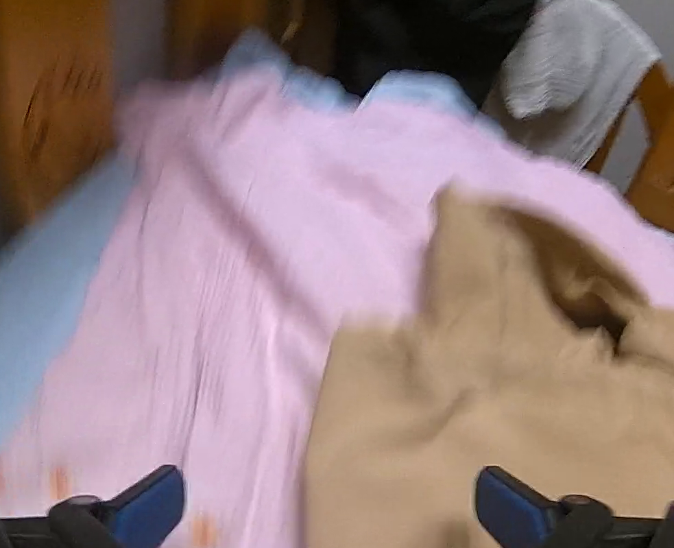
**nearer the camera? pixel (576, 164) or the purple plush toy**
not in frame

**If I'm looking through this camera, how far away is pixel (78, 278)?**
0.257 meters

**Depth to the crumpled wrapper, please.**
no crumpled wrapper in this image

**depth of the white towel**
0.812 meters

